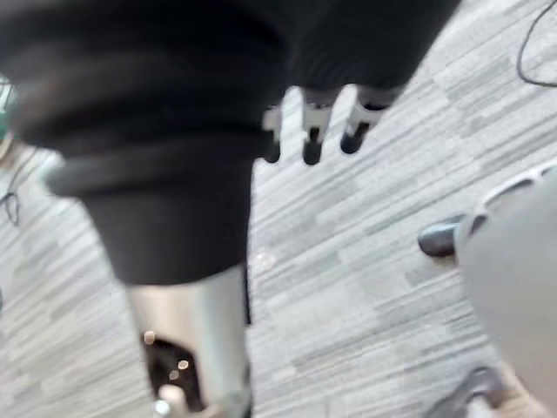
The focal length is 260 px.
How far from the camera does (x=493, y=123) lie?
0.520 meters

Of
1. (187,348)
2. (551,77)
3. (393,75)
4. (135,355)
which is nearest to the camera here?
(187,348)

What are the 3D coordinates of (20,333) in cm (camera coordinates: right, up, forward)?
(-110.4, -51.3, 114.9)

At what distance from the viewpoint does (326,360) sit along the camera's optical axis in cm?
62.5

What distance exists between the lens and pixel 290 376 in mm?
659

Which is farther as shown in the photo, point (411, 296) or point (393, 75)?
point (411, 296)

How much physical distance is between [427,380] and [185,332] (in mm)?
654

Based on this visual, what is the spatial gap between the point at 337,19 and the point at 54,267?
4.474 ft

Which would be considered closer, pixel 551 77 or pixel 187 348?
pixel 187 348

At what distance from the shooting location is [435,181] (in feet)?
1.817

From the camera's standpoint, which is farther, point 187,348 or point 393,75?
point 393,75

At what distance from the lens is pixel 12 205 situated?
123.2cm

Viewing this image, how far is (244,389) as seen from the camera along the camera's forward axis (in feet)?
0.288

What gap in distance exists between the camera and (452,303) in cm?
53.0

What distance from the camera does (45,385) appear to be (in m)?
1.057

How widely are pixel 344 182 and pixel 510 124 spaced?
13.06 inches

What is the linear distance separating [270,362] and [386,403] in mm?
279

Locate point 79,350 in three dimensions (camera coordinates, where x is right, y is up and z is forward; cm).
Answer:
(-71.5, -49.7, 98.5)

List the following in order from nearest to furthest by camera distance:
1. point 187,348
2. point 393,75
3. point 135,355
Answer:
point 187,348, point 393,75, point 135,355

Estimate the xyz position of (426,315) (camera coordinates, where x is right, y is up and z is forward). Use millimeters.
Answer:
(324, -203, 548)

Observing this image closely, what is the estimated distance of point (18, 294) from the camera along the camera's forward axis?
117.0cm

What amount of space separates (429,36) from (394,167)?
524mm

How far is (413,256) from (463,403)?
284mm
